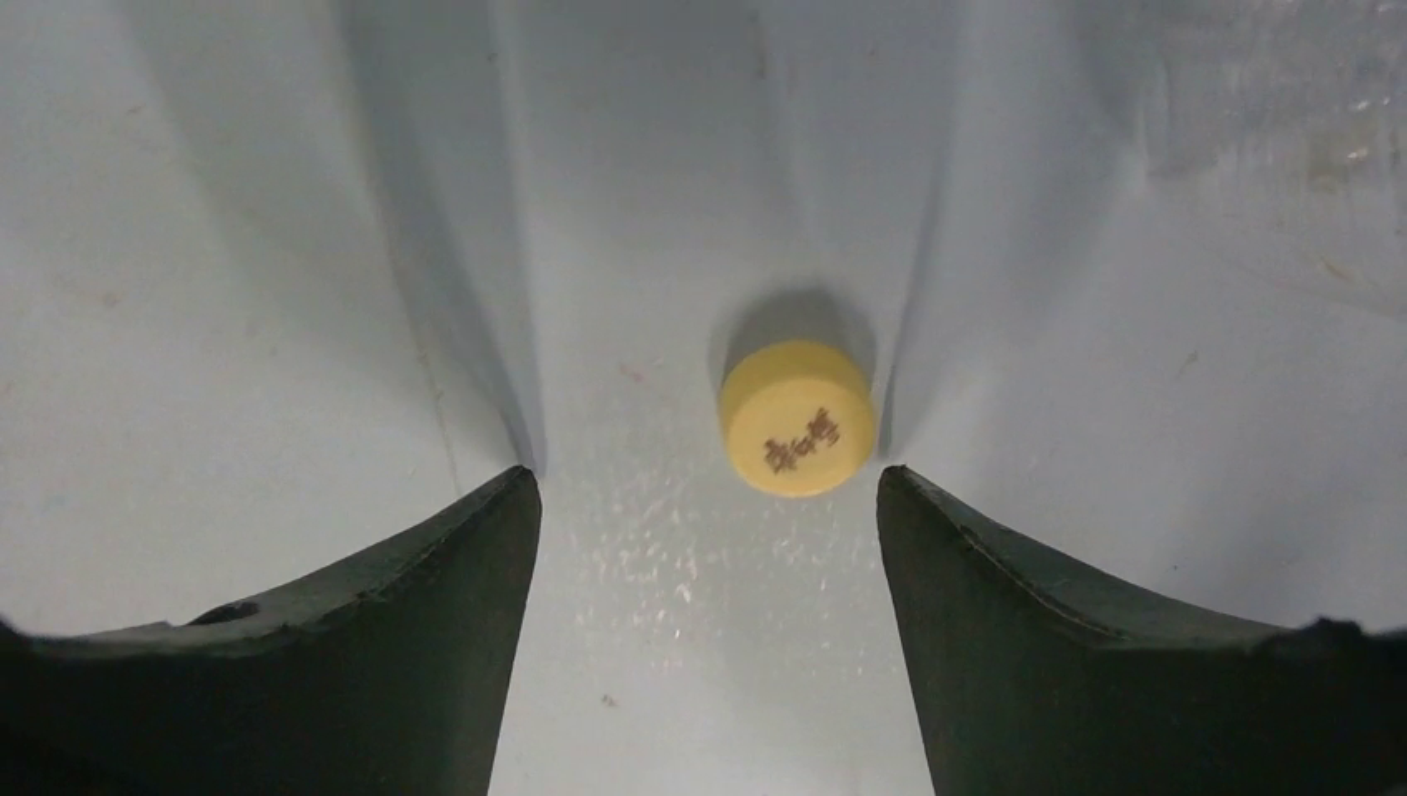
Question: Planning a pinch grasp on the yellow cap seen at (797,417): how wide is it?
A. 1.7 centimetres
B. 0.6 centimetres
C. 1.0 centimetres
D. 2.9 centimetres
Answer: D.

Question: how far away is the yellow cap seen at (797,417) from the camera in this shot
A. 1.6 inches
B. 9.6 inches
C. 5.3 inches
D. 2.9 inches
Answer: C.

